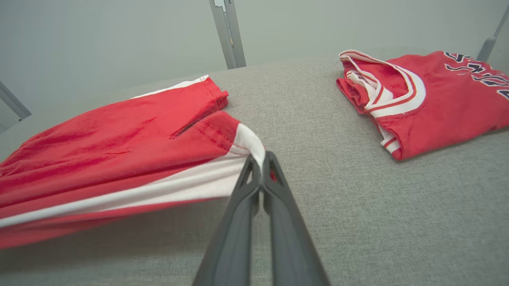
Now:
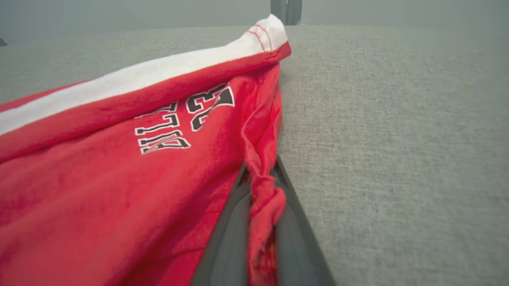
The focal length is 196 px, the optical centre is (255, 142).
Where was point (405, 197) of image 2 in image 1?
[252, 97]
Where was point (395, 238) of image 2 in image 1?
[247, 103]
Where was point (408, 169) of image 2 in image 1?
[255, 92]
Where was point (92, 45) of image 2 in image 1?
[132, 89]
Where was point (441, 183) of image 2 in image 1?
[263, 93]
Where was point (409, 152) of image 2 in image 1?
[257, 89]
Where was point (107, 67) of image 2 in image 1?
[146, 93]
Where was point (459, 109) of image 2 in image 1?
[278, 78]
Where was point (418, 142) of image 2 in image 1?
[260, 87]
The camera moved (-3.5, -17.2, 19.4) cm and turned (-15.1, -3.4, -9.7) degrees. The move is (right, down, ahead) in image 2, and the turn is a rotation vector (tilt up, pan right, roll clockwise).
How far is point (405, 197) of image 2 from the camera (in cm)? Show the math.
Match in image 1: (252, 97)
Lens distortion: small
Corrected for the turn = (252, 97) rotated by (15.1, 3.4, 9.7) degrees = (277, 39)
Disparity in y = 39 − 197 = -158 px
Pixels from centre = 39 − 142 = -103 px
Depth = (focal length × move down − pixels from centre × move ahead) ÷ disparity = (196 × (-17.2) − (-103) × 19.4) ÷ (-158) = (-3371.2 − (-1998.2)) ÷ (-158) = -1373 ÷ (-158) = 8.7 cm
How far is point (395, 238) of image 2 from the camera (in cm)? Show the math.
Match in image 1: (247, 103)
Lens distortion: small
Corrected for the turn = (247, 103) rotated by (15.1, 3.4, 9.7) degrees = (270, 45)
Disparity in y = 45 − 238 = -193 px
Pixels from centre = 45 − 142 = -97 px
Depth = (focal length × move down − pixels from centre × move ahead) ÷ disparity = (196 × (-17.2) − (-97) × 19.4) ÷ (-193) = (-3371.2 − (-1881.8)) ÷ (-193) = -1489.4 ÷ (-193) = 7.7 cm
